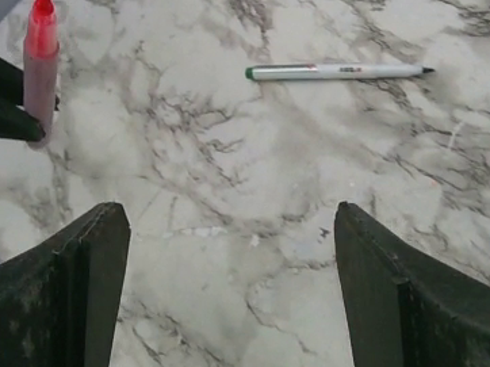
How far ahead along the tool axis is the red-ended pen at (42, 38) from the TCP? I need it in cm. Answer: 5
